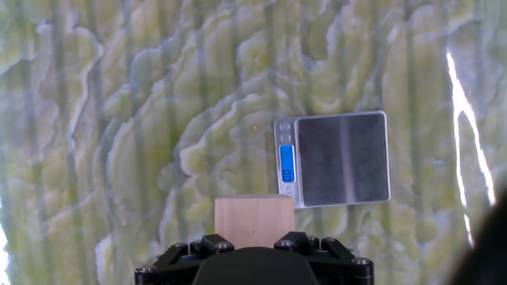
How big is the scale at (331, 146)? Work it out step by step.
Real span ≈ 12.6 cm
Edges: (277, 164), (388, 155)
Span in pixels = √((388 - 277)² + (164 - 155)²) = 111 px
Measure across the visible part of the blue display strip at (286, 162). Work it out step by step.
Real span ≈ 4.2 cm
Edges: (286, 145), (288, 181)
Span in pixels = √((288 - 286)² + (181 - 145)²) = 36 px
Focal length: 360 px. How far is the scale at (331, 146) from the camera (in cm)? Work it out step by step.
Depth = focal length · real span / span in pixels = 360 · 12.6 / 111 = 40.9 cm
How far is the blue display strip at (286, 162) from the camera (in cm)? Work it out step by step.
Depth = focal length · real span / span in pixels = 360 · 4.2 / 36 = 42.0 cm
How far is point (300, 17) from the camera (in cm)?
41.0
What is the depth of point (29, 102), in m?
0.411
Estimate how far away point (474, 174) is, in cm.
42.6
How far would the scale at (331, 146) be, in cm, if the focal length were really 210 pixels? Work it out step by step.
Depth = focal length · real span / span in pixels = 210 · 12.6 / 111 = 23.8 cm
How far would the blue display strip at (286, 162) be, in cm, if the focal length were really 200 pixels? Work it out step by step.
Depth = focal length · real span / span in pixels = 200 · 4.2 / 36 = 23.3 cm
